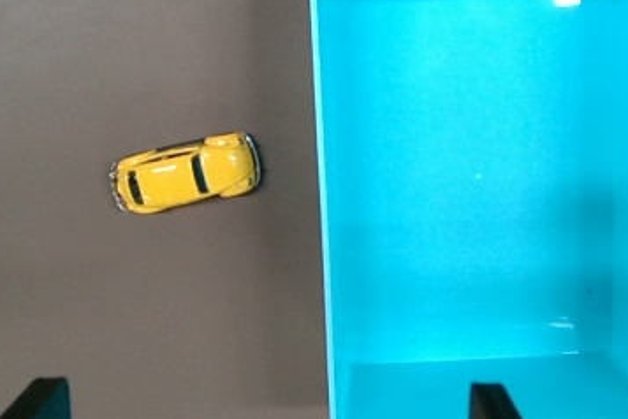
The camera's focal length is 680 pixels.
Seen from the wrist camera, if a straight sideways move brings the gripper against the yellow beetle car, which side of the yellow beetle car, right or left, stays untouched? Left
Which side of the yellow beetle car do I nudge, left or right, so it ends up closer to the middle of the image? Left
After a quarter turn to the left, which edge would the turquoise bin near (511, 90) be closer to, the bottom or top? Top
